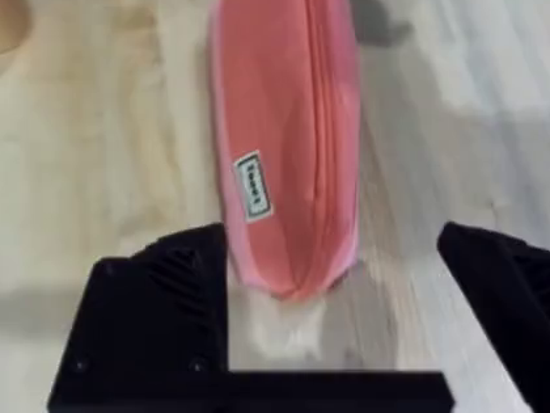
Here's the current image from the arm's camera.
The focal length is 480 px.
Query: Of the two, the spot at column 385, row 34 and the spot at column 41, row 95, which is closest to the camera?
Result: The spot at column 41, row 95
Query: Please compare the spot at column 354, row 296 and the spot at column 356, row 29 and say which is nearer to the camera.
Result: The spot at column 354, row 296
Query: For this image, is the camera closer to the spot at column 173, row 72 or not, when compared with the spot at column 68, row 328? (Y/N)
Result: N
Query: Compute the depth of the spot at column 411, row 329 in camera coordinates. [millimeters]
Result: Approximately 312 millimeters
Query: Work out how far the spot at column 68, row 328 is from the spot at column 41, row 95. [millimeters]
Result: Approximately 149 millimeters
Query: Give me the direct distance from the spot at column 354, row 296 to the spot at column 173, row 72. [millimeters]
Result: Approximately 191 millimeters
